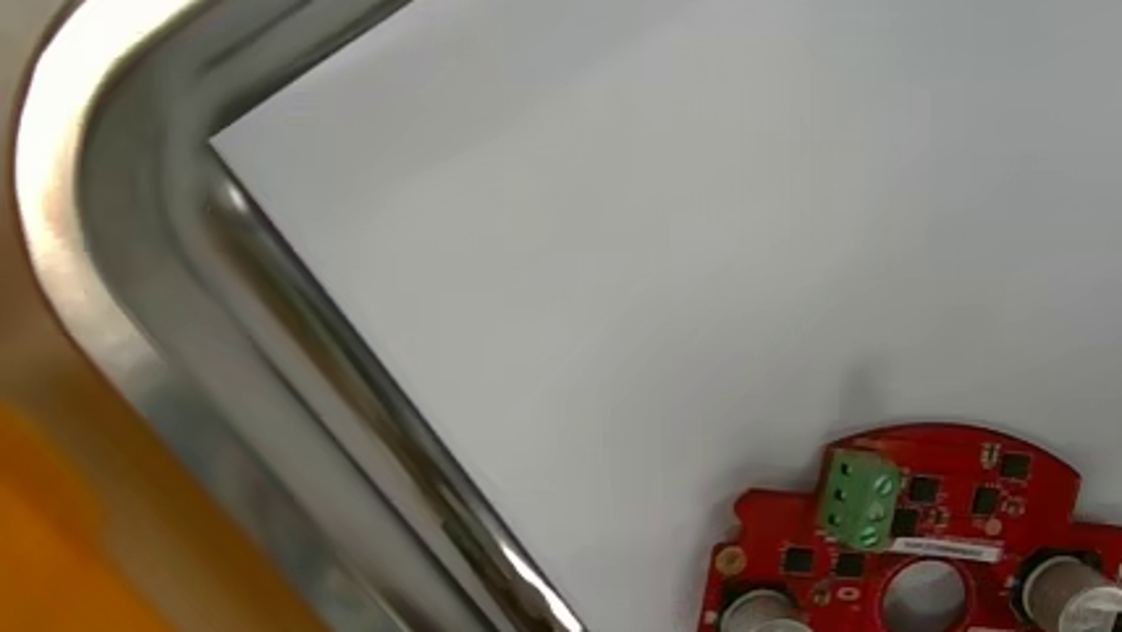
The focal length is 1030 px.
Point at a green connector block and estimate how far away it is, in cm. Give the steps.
Pixel: (858, 499)
Opposite edges: (849, 544), (869, 452)
Size in pixels = sqrt((869 - 849)^2 + (544 - 452)^2) = 94 px
Actual size: about 1.8 cm
Depth = focal length * actual size / size in pixels = 1030 * 1.8 / 94 = 19.7 cm
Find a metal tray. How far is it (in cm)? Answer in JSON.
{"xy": [124, 205], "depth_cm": 15.3}
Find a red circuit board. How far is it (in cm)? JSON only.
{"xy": [989, 510], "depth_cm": 20.4}
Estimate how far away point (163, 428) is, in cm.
15.8
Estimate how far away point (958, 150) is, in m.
0.182
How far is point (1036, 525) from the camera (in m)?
0.207
